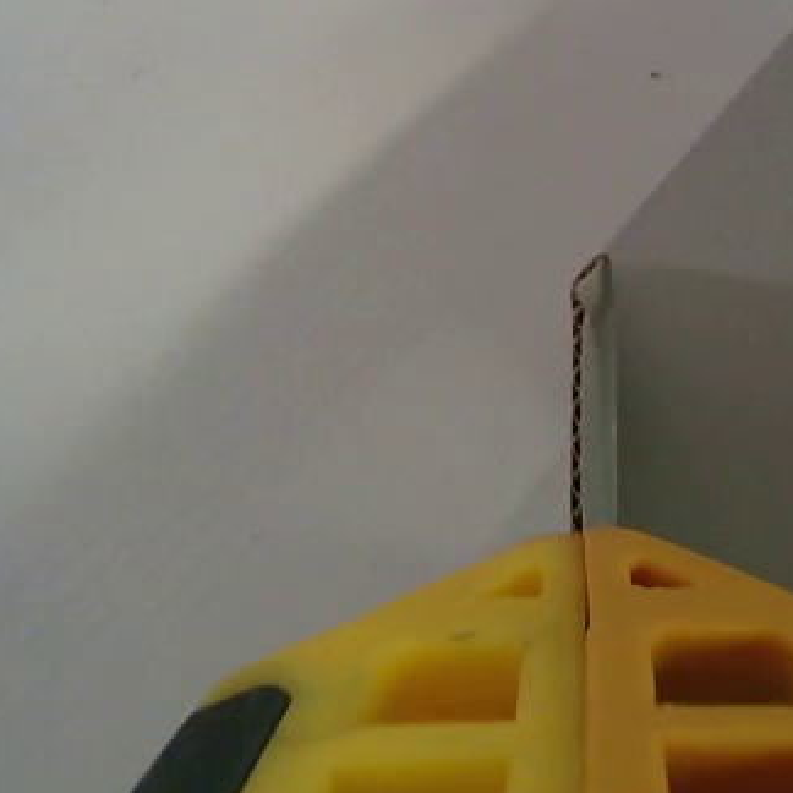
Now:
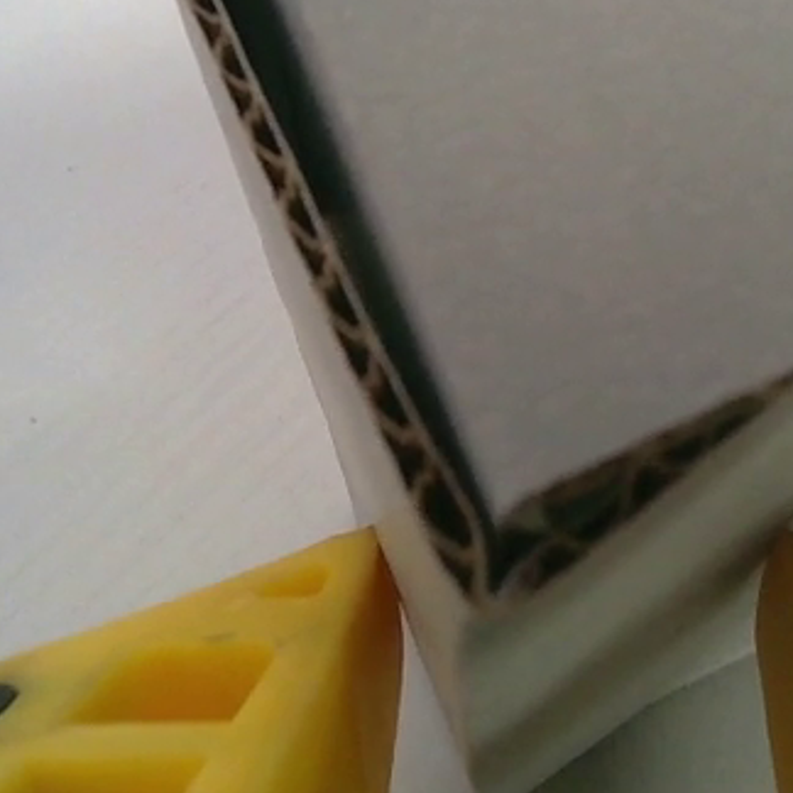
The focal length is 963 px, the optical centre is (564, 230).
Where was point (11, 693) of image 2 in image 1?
on the gripper
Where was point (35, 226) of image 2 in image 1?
[269, 205]
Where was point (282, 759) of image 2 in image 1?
on the gripper
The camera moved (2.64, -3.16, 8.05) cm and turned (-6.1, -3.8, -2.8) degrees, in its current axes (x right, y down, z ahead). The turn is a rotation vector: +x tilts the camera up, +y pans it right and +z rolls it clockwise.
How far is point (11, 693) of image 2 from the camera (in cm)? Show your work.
Match in image 1: it moves with the camera, so can't triangulate
Depth by eye ≈ 6.3 cm
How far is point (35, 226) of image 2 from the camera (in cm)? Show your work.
Match in image 1: (269, 205)
Lens distortion: small
Corrected for the turn = (269, 205) rotated by (6.1, 3.8, 2.8) degrees = (339, 90)
Parallax in x = 339 - 35 = 304 px
Pixels from centre = 339 - 564 = -225 px
Depth = (focal length × move right - pixels from centre × move ahead) / parallax = (963 × 2.64 - (-225) × 8.05) / 304 = (2542.32 - (-1811.25)) / 304 = 4353.57 / 304 = 14.3 cm
